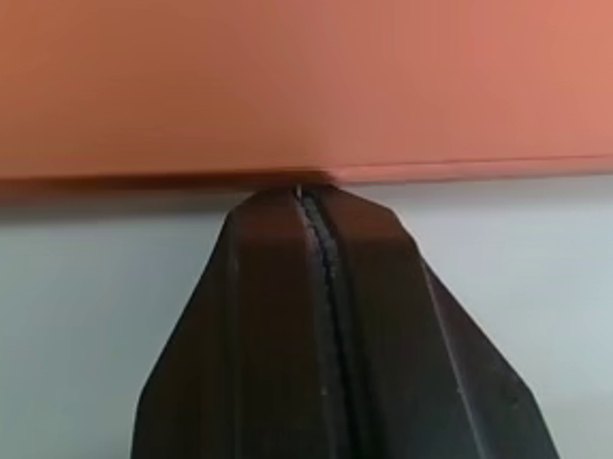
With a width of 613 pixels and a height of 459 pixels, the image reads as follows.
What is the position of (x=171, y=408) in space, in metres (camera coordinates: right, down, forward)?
(-0.010, 0.014, 0.065)

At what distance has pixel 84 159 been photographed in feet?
0.275

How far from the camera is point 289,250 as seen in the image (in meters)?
0.077

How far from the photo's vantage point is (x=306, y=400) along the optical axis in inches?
2.50

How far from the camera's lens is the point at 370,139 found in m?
0.096

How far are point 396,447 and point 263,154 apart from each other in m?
0.040

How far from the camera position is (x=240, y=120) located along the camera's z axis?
3.51 inches

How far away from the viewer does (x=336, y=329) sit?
0.071 metres

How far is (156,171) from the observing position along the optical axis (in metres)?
0.088

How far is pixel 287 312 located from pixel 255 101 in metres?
0.028

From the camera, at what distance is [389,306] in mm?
71

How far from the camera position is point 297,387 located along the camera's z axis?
0.064m

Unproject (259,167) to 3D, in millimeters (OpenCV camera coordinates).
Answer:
(-5, -7, 92)

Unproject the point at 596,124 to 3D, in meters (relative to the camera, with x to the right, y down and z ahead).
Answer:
(0.036, -0.013, 0.107)
